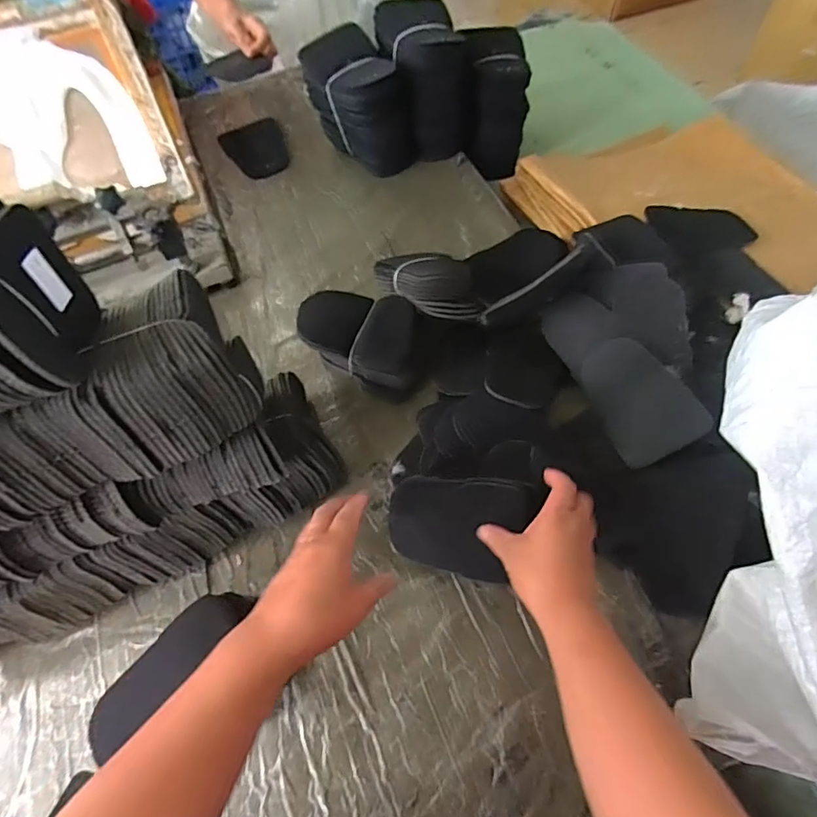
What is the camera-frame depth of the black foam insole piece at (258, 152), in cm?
87.7
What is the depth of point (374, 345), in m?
0.592
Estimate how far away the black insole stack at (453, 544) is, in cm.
50.8
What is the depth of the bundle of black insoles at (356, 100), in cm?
79.6
